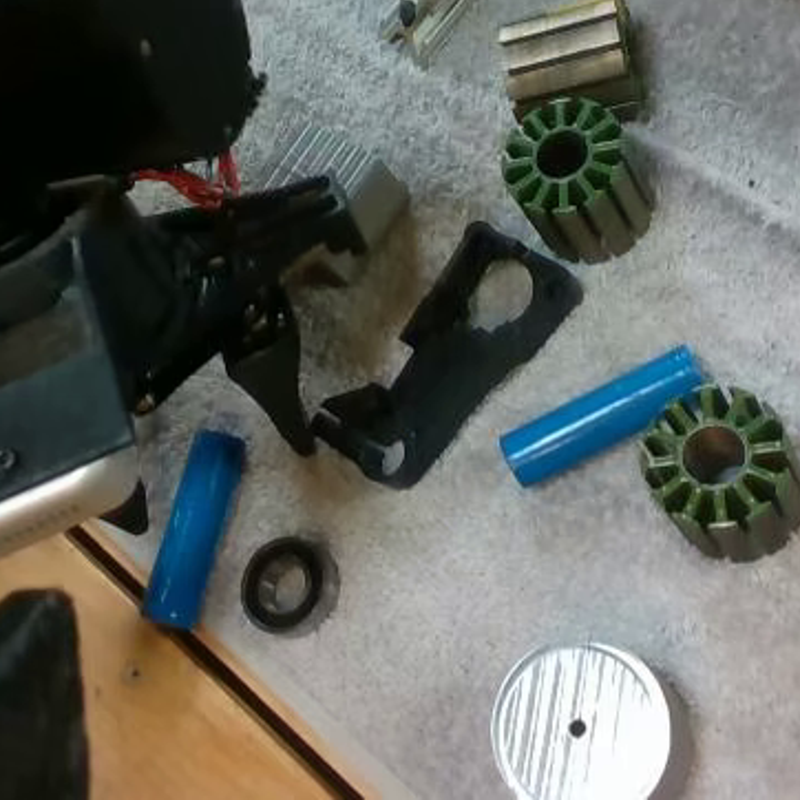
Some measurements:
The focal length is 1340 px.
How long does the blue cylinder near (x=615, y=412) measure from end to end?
About 63mm, I think.
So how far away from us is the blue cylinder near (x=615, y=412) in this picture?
Roughly 395mm from the viewpoint.
